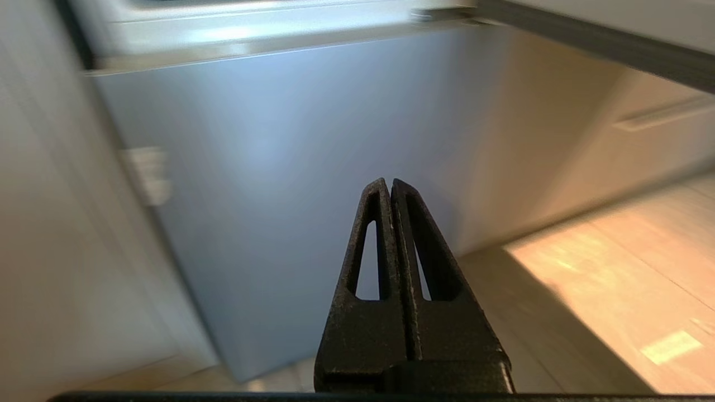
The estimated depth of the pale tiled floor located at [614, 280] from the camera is 1.173 m.
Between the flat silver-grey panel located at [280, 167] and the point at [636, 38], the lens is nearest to the point at [636, 38].
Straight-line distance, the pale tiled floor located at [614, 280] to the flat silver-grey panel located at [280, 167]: 1.175 m.
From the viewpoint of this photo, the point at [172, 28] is 0.469 m away.
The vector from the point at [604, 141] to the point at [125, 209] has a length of 1.258 m.
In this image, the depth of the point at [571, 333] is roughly 1.025 m.
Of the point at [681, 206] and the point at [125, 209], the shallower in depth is the point at [125, 209].
